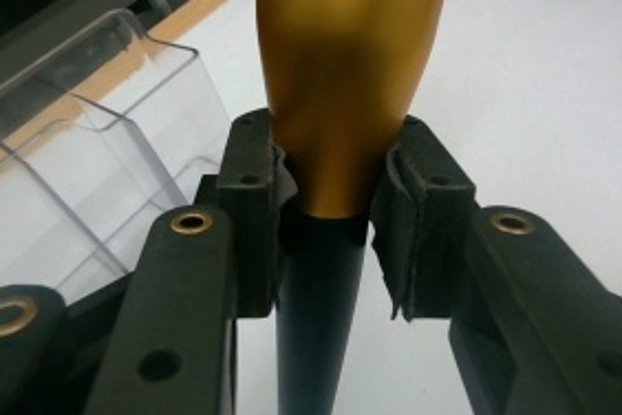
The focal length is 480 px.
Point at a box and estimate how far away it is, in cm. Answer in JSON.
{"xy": [45, 179], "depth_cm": 17.4}
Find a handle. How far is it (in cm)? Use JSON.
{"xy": [325, 270], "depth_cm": 10.1}
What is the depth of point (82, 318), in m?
0.069
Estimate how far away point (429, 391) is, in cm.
16.7
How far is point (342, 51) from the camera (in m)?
0.080
